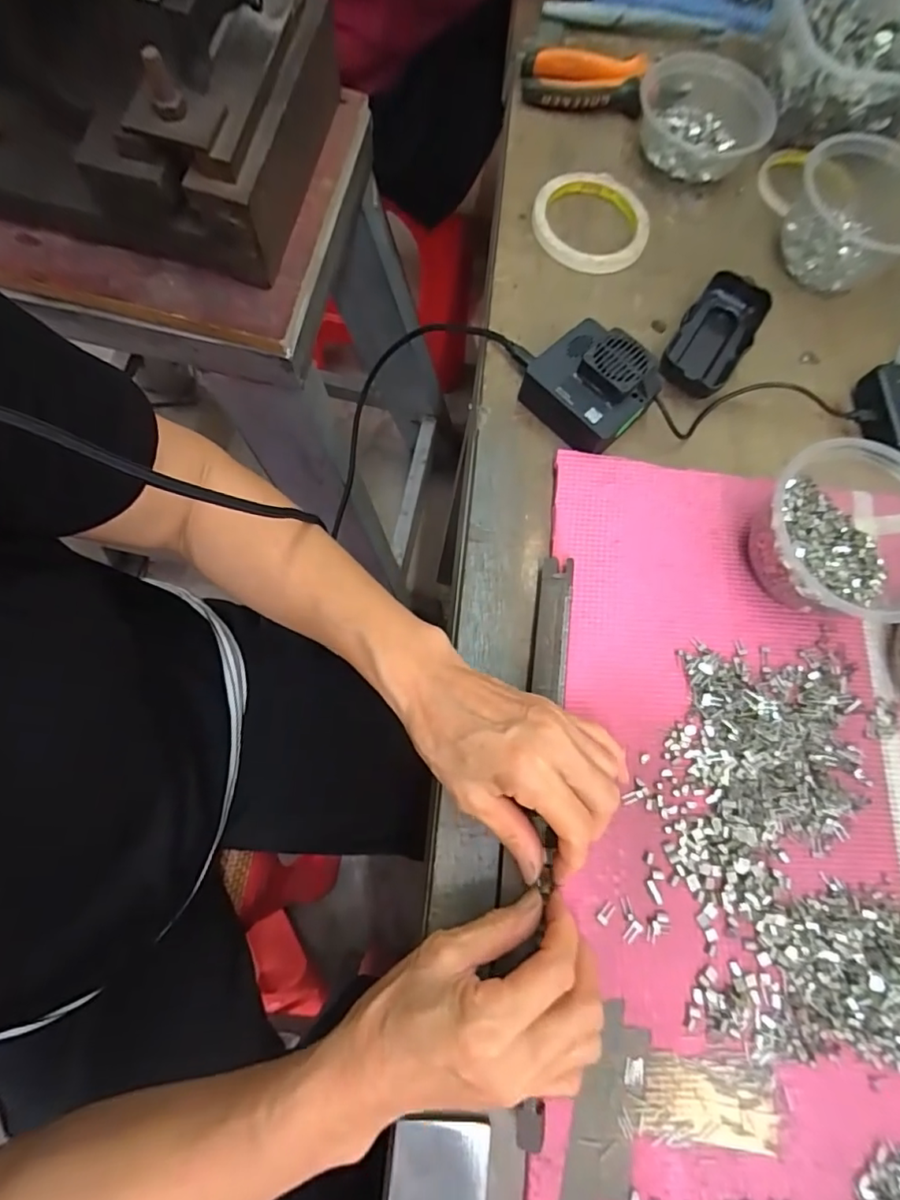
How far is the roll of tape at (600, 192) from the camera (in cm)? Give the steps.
Opposite edges: (531, 223), (650, 223)
Real size ≈ 9.9 cm
Size in pixels = 650 - 531 = 119 px
Focal length ≈ 540 px
Depth = focal length · real size / size in pixels = 540 · 9.9 / 119 = 44.9 cm
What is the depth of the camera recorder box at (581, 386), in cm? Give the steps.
Opposite edges: (631, 336), (548, 428)
Real size ≈ 8.9 cm
Size in pixels = √((631 - 548)² + (428 - 336)²) = 124 px
Depth = focal length · real size / size in pixels = 540 · 8.9 / 124 = 38.8 cm
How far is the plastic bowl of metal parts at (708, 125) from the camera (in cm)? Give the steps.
Opposite edges: (640, 117), (776, 116)
Real size ≈ 11.8 cm
Size in pixels = √((776 - 640)² + (117 - 116)²) = 136 px
Depth = focal length · real size / size in pixels = 540 · 11.8 / 136 = 46.9 cm
